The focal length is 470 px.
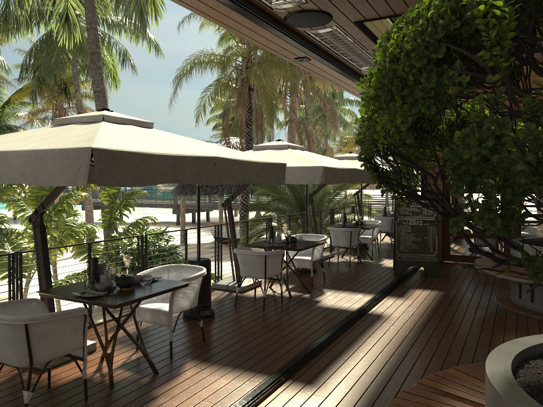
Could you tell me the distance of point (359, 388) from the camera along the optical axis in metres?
3.83

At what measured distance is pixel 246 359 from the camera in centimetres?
446

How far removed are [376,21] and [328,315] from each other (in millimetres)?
3529

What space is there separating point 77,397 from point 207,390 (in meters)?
1.00

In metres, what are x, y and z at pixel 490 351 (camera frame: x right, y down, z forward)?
(2.17, 1.56, 4.67)

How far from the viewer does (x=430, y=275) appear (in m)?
8.28

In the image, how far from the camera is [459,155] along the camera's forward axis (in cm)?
129

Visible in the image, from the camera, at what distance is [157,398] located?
3656mm

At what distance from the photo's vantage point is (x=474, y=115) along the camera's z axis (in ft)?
3.68

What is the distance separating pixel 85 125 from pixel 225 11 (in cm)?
140

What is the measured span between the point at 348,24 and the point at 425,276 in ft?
18.8

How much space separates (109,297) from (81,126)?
4.53ft

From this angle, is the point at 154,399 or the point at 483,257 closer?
the point at 154,399

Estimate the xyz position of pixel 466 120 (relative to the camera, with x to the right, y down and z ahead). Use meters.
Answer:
(1.16, -0.44, 2.80)

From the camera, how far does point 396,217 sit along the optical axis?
8636mm

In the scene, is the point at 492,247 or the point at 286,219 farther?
the point at 286,219

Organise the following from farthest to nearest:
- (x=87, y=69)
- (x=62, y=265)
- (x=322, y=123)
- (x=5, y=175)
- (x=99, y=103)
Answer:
1. (x=322, y=123)
2. (x=87, y=69)
3. (x=62, y=265)
4. (x=99, y=103)
5. (x=5, y=175)

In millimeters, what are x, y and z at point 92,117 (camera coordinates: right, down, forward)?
(-1456, -622, 3813)

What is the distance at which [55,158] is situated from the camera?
106 inches

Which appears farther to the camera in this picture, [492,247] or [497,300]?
[497,300]

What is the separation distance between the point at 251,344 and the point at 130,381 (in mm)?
1348

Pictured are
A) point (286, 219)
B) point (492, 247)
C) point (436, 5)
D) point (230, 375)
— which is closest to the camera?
point (436, 5)

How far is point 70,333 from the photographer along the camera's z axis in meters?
3.46
